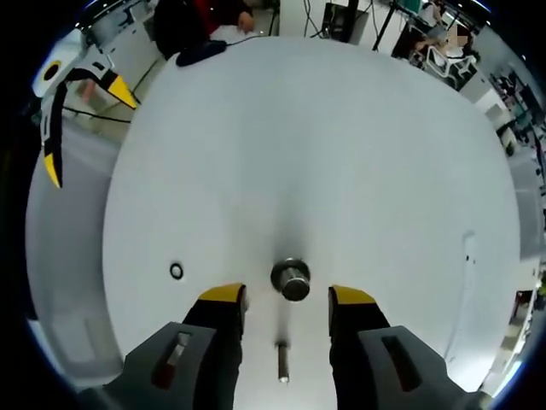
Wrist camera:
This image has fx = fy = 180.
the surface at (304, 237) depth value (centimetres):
17.6
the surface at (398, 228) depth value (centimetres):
17.7
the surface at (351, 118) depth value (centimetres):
20.9
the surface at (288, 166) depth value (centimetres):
19.2
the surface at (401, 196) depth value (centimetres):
18.5
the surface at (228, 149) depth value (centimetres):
19.8
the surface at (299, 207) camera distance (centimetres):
18.3
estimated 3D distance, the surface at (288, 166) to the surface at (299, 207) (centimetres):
4.6
